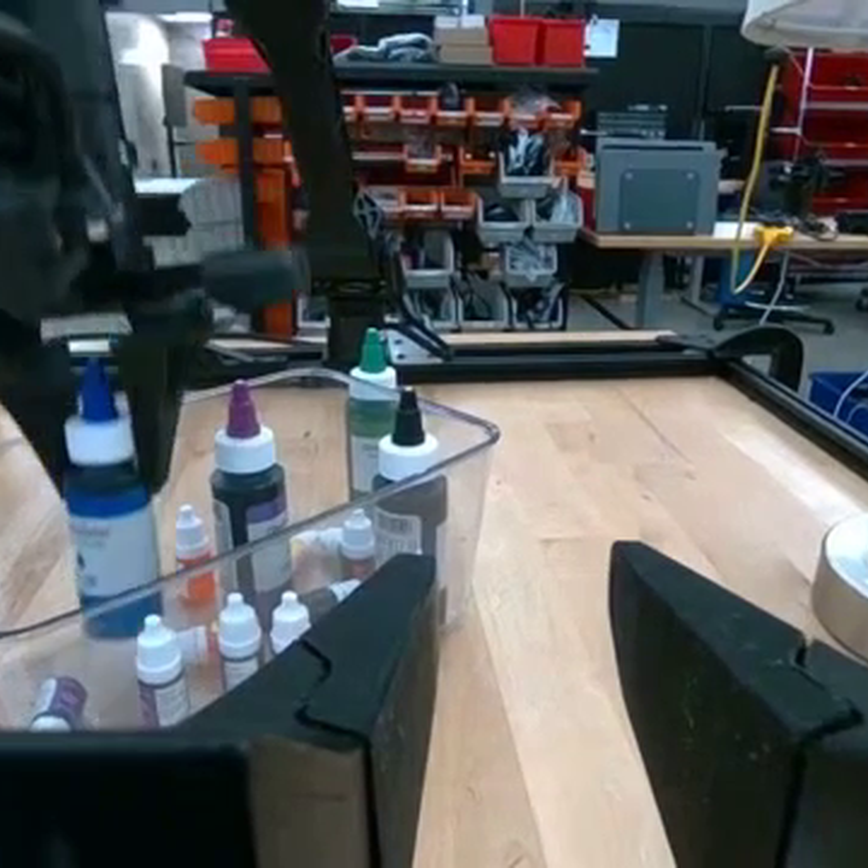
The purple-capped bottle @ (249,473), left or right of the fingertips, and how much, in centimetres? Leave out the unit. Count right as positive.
-9.3

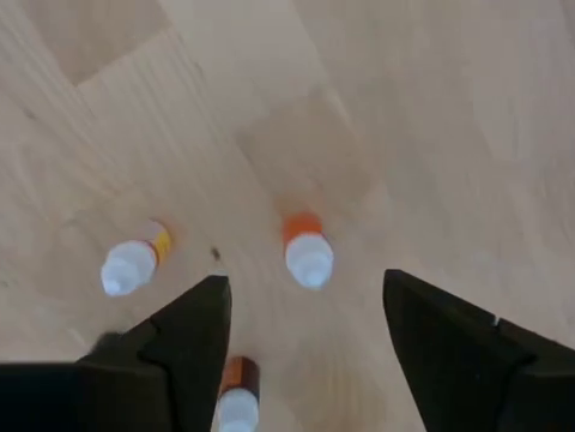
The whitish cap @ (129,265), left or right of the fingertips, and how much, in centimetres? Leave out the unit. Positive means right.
-6.2

